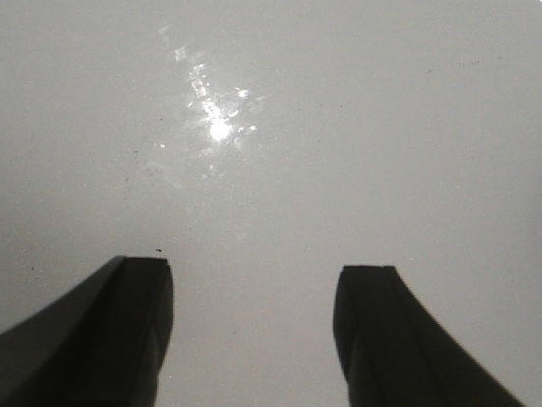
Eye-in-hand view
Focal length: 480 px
The vector from the surface at (451, 145) to the surface at (226, 222) has a length of 16.3 centimeters.
The distance from the camera to the surface at (236, 380) comes out to 27.3 centimeters.
As the crow flies, the surface at (105, 6) to the surface at (51, 71) is 6.7 centimeters.
In the comparison between the surface at (202, 399) and the surface at (167, 81), the closer to the camera is the surface at (202, 399).
The camera sees the surface at (451, 145) at a depth of 33.5 centimeters.
